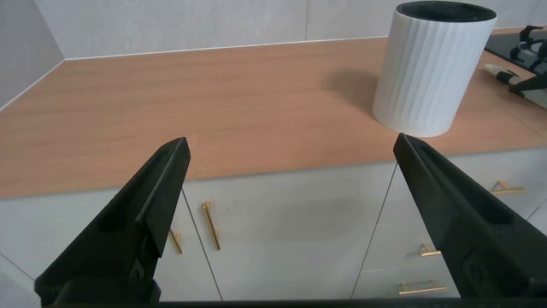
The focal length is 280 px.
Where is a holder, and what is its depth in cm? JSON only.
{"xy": [436, 68], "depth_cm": 39.8}
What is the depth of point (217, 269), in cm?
66.6
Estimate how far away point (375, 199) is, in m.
0.54
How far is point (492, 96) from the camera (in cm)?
58.9
